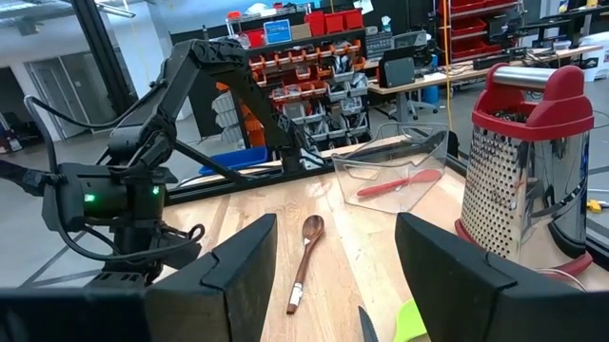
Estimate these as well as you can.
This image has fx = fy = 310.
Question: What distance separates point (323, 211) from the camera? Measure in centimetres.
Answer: 65.2 centimetres

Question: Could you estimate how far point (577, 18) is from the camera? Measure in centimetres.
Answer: 389.2 centimetres

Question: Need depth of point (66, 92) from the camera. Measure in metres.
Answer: 5.136 metres

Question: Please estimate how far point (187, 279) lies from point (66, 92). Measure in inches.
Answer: 260.1 inches

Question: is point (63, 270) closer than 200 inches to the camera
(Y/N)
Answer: Y

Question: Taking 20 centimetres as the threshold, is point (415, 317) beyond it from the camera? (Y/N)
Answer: Y

